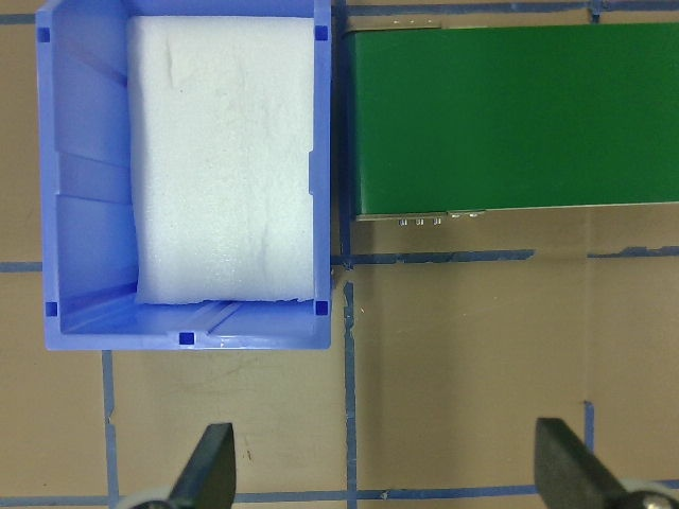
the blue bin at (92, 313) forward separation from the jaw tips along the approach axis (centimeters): 22.5
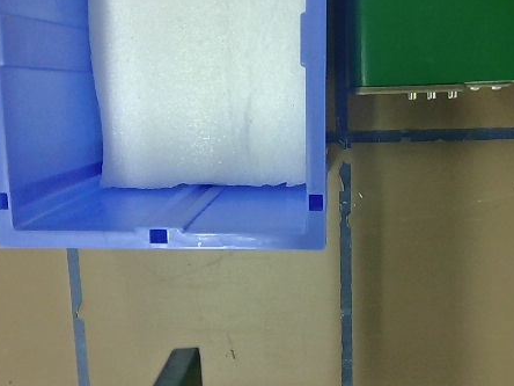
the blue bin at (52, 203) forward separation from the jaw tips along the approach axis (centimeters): 20.8
